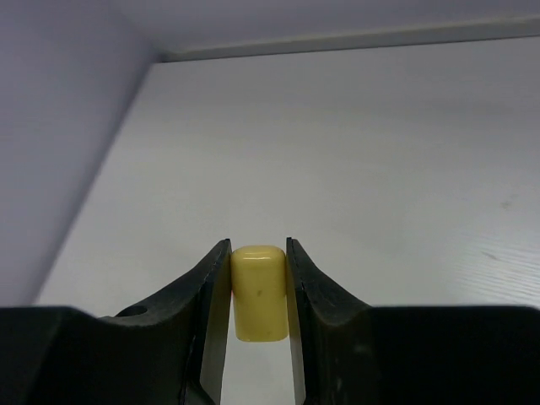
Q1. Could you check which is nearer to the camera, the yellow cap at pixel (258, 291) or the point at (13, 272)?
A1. The yellow cap at pixel (258, 291).

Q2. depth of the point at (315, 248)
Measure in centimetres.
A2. About 36.3 centimetres.

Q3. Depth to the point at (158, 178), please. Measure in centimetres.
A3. About 52.7 centimetres.

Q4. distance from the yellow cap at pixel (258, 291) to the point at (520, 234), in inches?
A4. About 10.2 inches.

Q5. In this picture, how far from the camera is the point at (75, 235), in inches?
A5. About 22.8 inches.

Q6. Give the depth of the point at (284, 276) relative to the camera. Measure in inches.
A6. About 5.6 inches.

